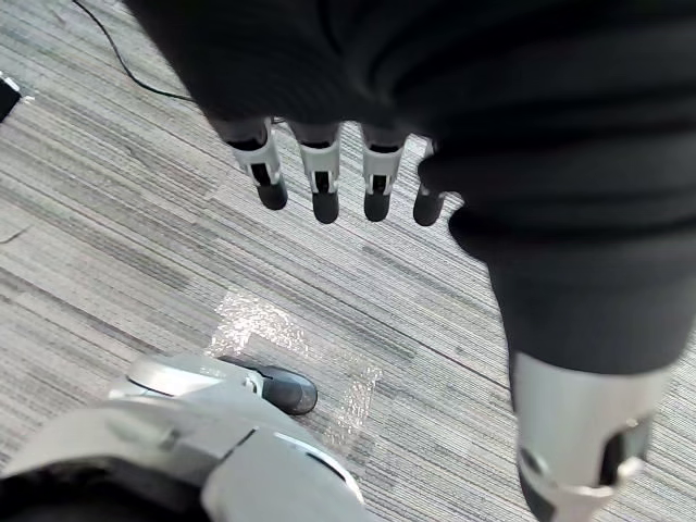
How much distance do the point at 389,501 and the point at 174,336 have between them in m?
0.450

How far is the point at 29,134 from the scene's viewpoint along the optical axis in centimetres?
58.1

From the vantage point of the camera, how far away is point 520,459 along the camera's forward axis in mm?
69

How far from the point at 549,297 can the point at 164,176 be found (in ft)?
2.243

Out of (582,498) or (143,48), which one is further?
(143,48)

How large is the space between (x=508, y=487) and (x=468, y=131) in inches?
27.57

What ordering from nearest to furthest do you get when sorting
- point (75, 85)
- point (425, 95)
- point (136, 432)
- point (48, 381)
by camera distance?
1. point (425, 95)
2. point (136, 432)
3. point (48, 381)
4. point (75, 85)

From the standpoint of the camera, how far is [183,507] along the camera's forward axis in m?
0.128

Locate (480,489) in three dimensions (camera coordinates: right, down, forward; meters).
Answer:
(0.208, 0.380, 0.566)

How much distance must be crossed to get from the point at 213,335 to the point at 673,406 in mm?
874

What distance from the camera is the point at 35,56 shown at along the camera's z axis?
61.1cm

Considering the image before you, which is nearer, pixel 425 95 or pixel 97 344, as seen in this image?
pixel 425 95

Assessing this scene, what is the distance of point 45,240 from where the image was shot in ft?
1.803

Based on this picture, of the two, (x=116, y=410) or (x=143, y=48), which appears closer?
(x=116, y=410)

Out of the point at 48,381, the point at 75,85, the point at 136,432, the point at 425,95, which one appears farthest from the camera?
the point at 75,85

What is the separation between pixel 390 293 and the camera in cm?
60.7

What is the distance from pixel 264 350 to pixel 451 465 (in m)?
0.377

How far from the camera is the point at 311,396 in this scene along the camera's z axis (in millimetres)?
545

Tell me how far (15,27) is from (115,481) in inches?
36.69

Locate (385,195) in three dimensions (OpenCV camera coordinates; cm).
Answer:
(1.4, -4.0, 17.8)

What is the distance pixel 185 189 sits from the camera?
594 mm

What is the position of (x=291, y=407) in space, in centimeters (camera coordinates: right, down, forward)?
(-10.5, 21.8, 51.7)

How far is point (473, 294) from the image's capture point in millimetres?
625
